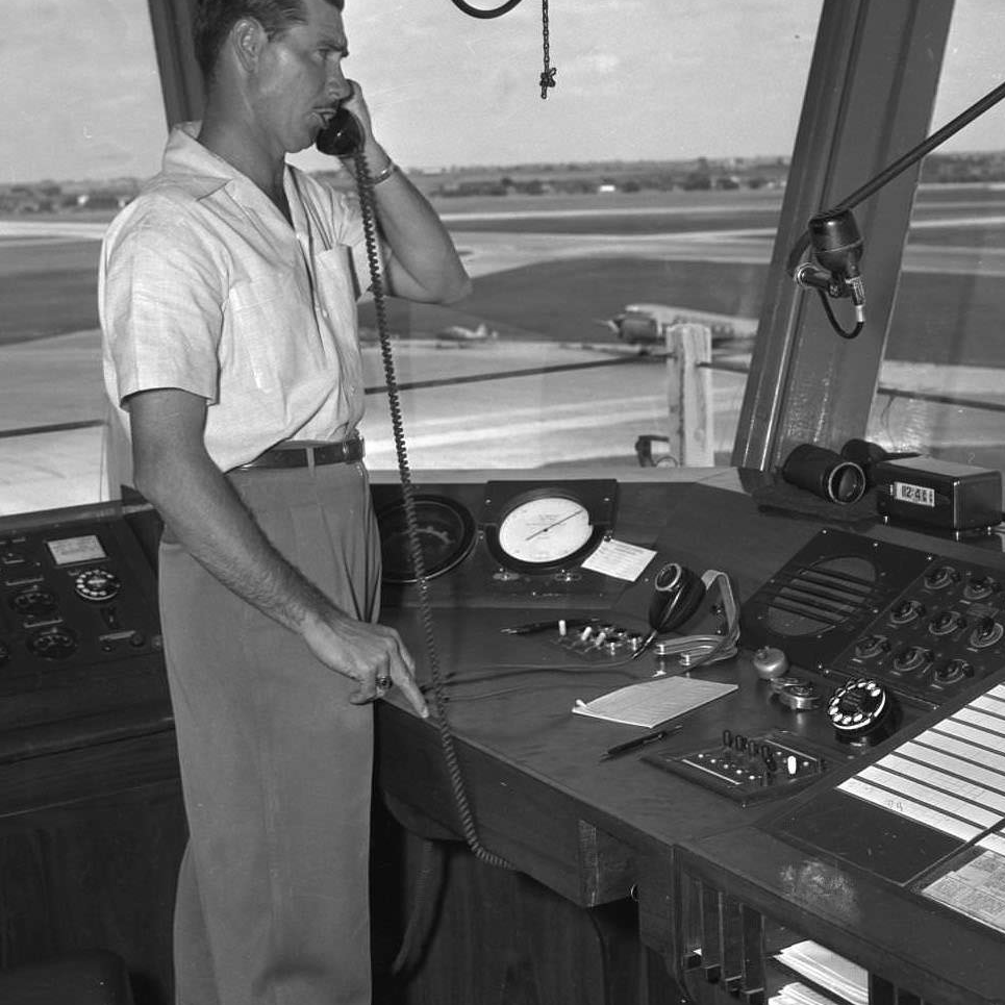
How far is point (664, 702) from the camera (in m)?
2.090
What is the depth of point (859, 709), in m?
1.862
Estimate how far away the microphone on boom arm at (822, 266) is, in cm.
221.3
